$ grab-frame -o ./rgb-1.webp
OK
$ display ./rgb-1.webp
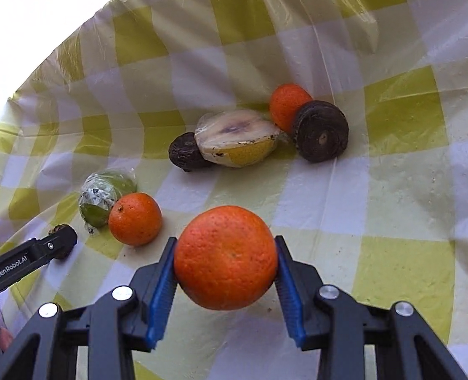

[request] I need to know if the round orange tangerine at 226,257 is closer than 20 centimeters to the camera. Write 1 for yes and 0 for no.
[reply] 1
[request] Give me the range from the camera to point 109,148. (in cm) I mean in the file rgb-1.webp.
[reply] Around 29.8 centimeters.
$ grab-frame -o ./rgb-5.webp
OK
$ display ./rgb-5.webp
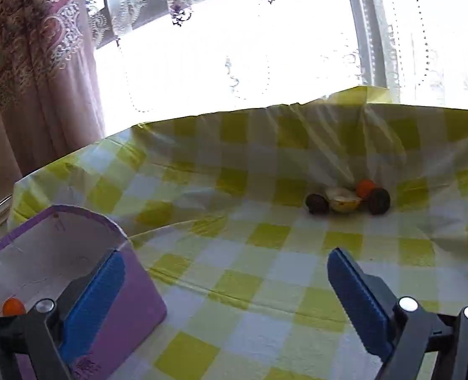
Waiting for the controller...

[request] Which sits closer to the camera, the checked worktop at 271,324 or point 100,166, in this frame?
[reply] It's the checked worktop at 271,324.
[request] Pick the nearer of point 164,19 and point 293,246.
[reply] Point 293,246 is closer.
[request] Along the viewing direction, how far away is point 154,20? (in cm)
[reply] Its depth is about 51.8 centimeters.
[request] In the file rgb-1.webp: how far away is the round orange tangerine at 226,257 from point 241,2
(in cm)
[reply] Best guess: 18.8 centimeters.
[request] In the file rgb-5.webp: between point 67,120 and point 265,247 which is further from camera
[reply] Point 67,120.
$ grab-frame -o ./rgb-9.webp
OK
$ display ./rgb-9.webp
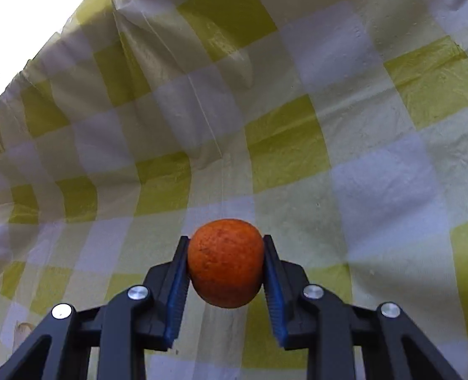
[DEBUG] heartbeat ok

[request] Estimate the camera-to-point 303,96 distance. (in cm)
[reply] It's roughly 16.3 centimeters from the lens.
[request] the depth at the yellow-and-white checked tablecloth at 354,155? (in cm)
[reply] About 13.8 centimeters from the camera.
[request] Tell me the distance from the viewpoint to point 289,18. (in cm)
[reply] Its depth is about 15.2 centimeters.
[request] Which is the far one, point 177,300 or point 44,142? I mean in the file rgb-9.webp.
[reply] Point 44,142, I'd say.
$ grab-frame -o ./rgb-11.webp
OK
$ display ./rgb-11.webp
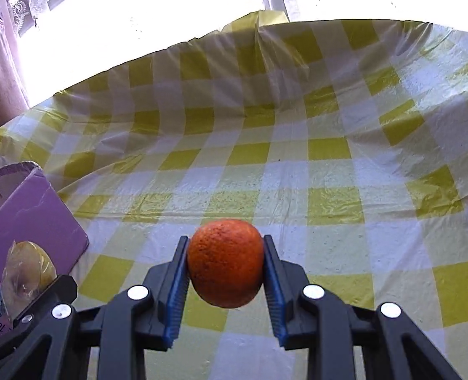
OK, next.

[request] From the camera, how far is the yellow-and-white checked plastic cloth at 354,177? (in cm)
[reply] Close to 27.6 centimeters.
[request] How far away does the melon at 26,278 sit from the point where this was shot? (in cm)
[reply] The melon at 26,278 sits about 11.6 centimeters away.
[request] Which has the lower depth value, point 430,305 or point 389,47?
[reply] Point 430,305 is nearer.
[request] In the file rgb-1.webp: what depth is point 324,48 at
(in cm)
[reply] Roughly 16.4 centimeters.
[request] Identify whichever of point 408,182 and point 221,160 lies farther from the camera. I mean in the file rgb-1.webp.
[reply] Point 221,160.
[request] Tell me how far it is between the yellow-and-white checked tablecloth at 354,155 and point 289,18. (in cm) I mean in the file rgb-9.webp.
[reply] About 10.7 centimeters.
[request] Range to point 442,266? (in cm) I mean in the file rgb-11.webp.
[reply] Looks like 15.9 centimeters.
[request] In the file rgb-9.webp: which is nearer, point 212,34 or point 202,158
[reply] The nearer one is point 212,34.
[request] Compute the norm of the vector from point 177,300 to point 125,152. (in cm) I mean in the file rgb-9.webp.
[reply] My estimate is 17.9 centimeters.
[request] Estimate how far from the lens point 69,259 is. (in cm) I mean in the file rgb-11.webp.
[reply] It's roughly 25.6 centimeters from the lens.
